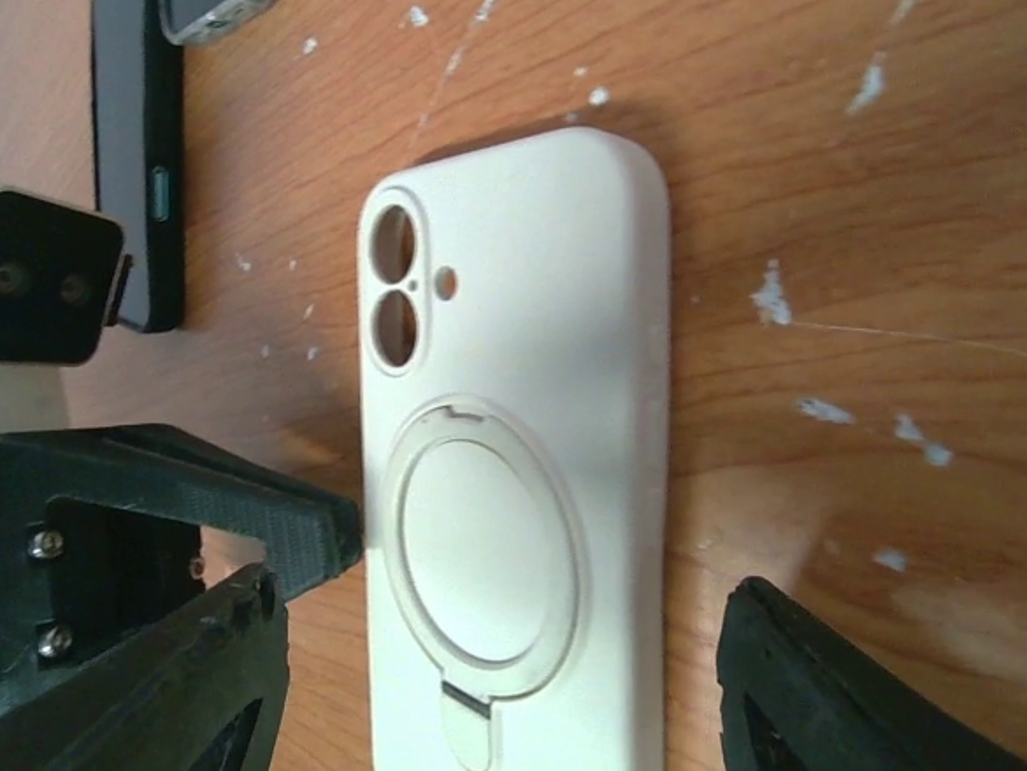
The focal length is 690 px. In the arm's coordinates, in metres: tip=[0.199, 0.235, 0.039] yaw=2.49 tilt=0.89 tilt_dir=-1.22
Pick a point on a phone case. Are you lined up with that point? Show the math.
Phone case: at (517, 259)
Going straight down, the gripper lands at: (605, 562)
Offset right in the image ≈ -0.018 m
Offset up in the image ≈ 0.049 m
Image right, in the arm's axes = (cos(yaw), sin(yaw)) = (cos(2.49), sin(2.49)) = (-0.795, 0.606)
Image up, in the arm's axes = (-sin(yaw), cos(yaw)) = (-0.606, -0.795)
Move = offset right × image right + offset up × image up = -0.018 × (-0.795, 0.606) + 0.049 × (-0.606, -0.795) = (-0.015, -0.050) m
New position = tip + move = (0.199, 0.235) + (-0.015, -0.050) = (0.184, 0.185) m
Length of the move = √((-0.015)² + (-0.050)²) = 0.052 m
Lined up (within 0.02 m)? 0.052 ≥ 0.02, so no
